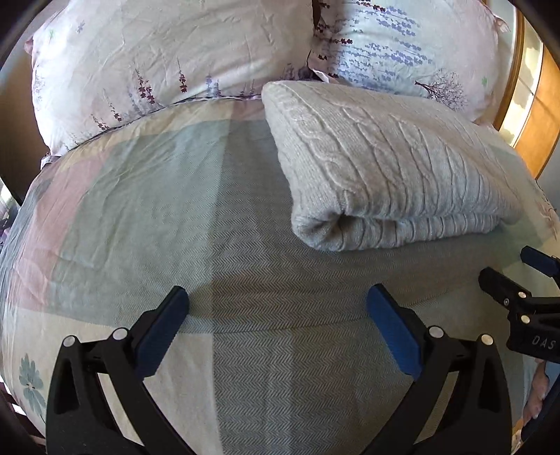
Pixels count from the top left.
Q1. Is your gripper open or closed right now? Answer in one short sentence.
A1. My gripper is open.

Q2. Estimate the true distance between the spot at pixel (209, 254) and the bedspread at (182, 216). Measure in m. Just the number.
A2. 0.048

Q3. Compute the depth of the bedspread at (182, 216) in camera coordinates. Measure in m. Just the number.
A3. 0.194

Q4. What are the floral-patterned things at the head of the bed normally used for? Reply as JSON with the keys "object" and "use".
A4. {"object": "pillow", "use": "supporting the head while sleeping or resting"}

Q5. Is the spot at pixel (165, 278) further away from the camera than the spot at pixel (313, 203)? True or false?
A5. true

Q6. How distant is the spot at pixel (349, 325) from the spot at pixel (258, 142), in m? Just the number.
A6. 0.205

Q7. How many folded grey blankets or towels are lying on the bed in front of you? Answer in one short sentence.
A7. There is one folded grey item on the bed.

